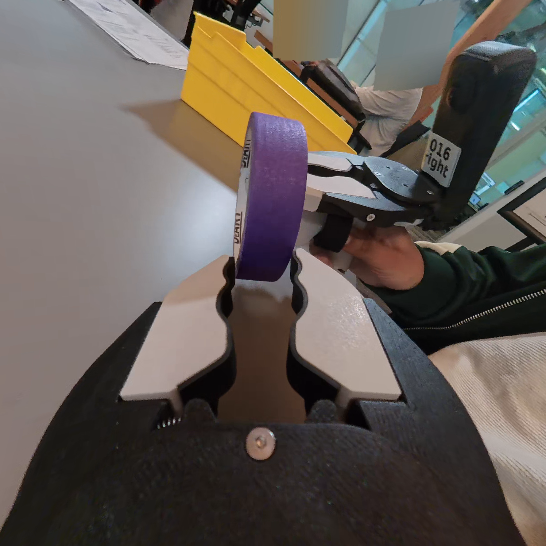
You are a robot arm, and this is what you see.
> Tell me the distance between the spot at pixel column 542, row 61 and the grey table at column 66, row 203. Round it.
About 602 cm.
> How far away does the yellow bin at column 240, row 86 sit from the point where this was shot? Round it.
35 cm or so.
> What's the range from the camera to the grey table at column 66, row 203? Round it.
Its depth is about 17 cm.
